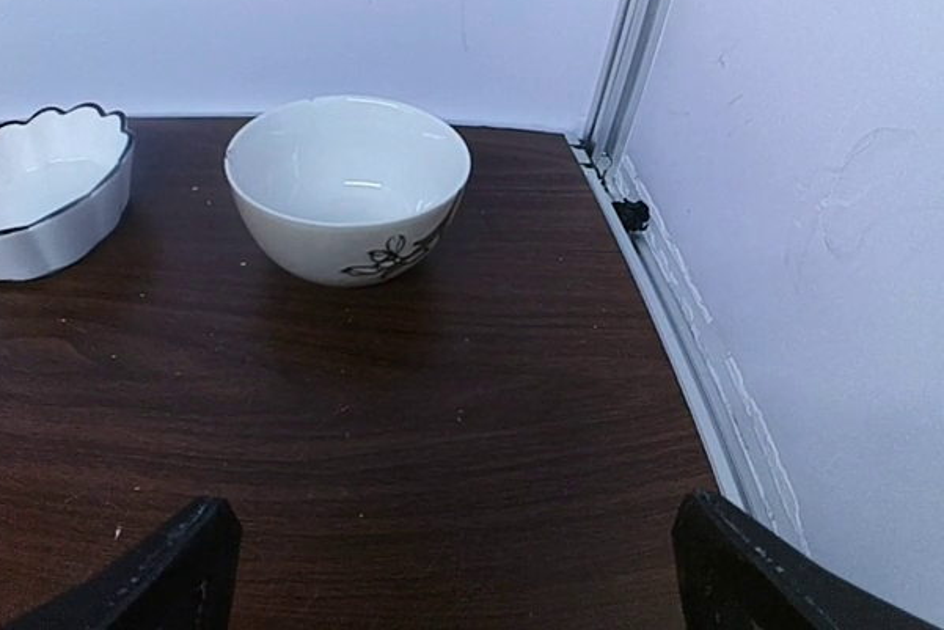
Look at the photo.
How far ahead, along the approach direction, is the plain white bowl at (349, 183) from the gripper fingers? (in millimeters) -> The plain white bowl at (349, 183): 221mm.
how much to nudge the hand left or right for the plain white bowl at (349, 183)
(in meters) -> That's 0.058m to the left.
